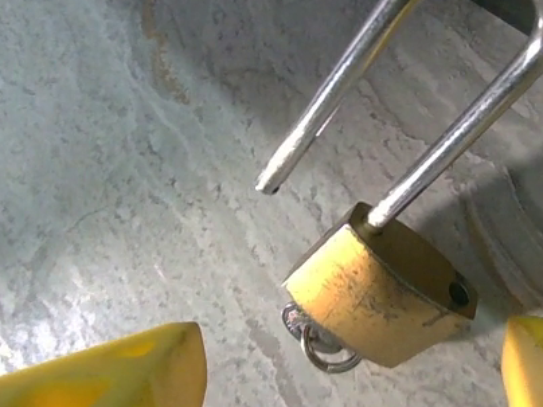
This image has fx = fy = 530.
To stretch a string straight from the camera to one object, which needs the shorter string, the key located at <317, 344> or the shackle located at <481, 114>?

the shackle

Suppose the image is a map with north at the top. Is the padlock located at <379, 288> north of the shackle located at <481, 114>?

no

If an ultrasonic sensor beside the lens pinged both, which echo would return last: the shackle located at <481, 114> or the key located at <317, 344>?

the key

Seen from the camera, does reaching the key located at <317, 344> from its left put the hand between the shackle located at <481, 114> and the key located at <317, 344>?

no

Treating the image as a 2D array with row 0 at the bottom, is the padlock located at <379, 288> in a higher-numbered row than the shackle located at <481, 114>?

no

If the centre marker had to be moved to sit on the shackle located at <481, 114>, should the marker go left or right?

right

